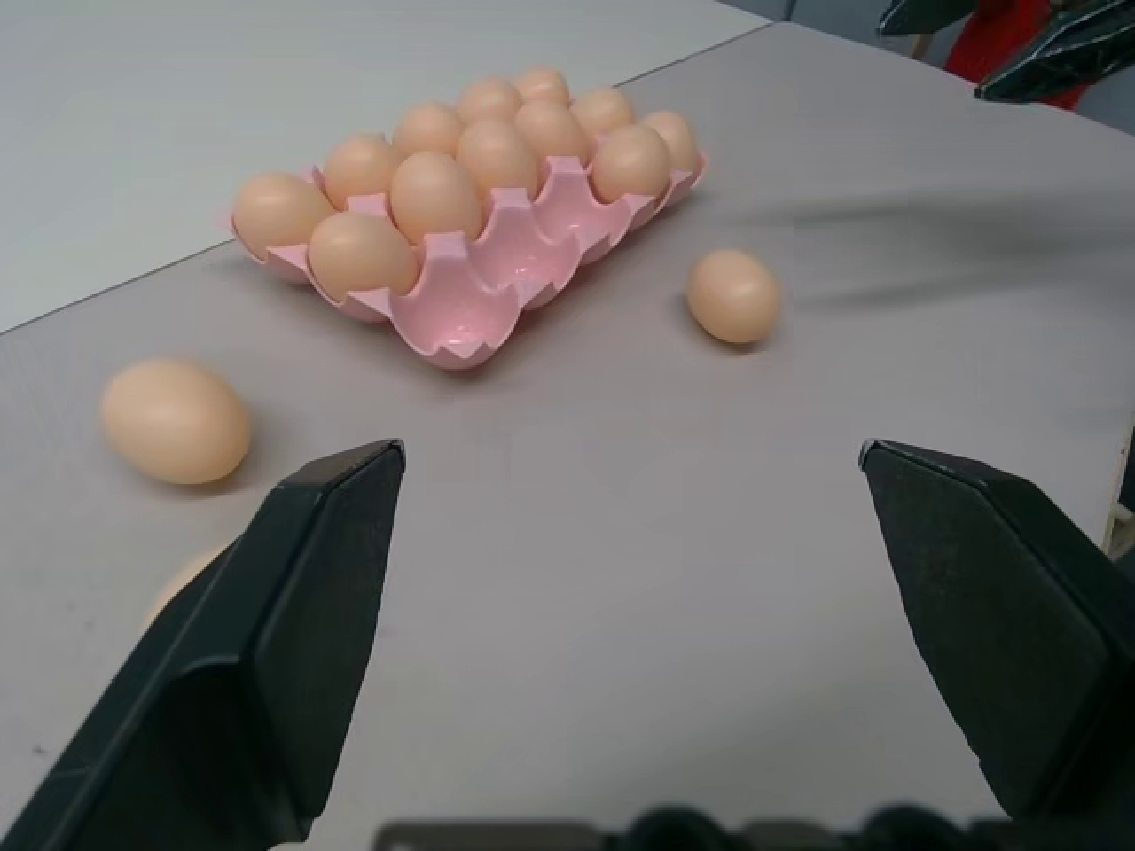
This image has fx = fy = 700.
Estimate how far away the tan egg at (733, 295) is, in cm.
31.0
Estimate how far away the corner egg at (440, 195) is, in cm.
29.8
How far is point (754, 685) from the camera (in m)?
0.201
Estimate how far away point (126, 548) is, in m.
0.213
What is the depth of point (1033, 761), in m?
0.067
